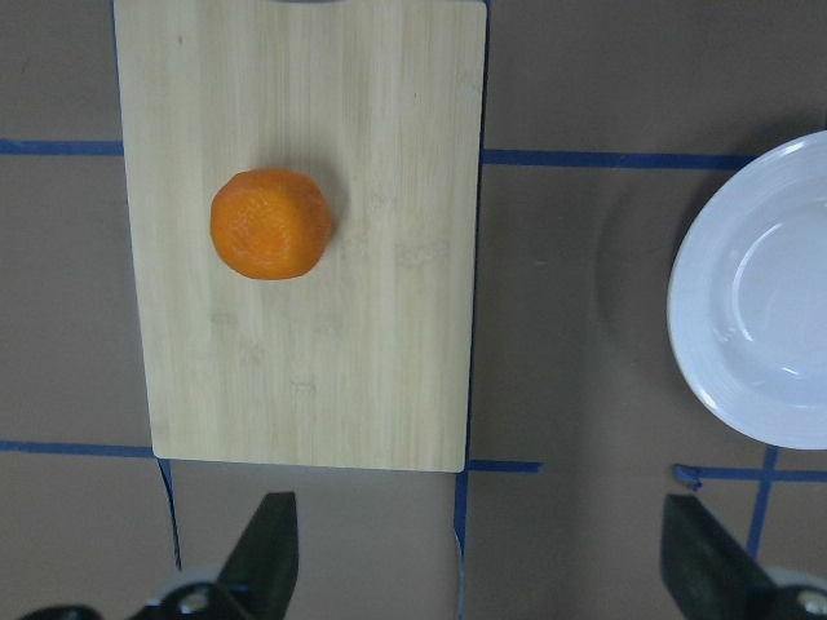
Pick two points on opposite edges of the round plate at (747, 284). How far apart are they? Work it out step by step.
Physical size ≈ 19.0 cm
Endpoints: (747, 165), (747, 434)
Apparent size = 434 − 165 = 269 px
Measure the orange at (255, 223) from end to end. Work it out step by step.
Physical size ≈ 7.4 cm
Endpoints: (211, 223), (331, 223)
Apparent size = 331 − 211 = 120 px
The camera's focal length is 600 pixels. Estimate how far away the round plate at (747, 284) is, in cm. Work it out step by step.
Depth = focal length × physical size ÷ apparent size = 600 × 19.0 ÷ 269 = 42.4 cm
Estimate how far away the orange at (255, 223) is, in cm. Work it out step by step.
Depth = focal length × physical size ÷ apparent size = 600 × 7.4 ÷ 120 = 37.0 cm
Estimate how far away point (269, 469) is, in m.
0.486
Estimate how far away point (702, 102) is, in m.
0.401
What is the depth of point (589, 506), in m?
0.489
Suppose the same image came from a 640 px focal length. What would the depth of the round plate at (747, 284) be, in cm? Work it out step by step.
Depth = focal length × physical size ÷ apparent size = 640 × 19.0 ÷ 269 = 45.2 cm
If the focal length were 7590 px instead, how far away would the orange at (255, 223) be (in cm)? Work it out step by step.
Depth = focal length × physical size ÷ apparent size = 7590 × 7.4 ÷ 120 = 468.1 cm
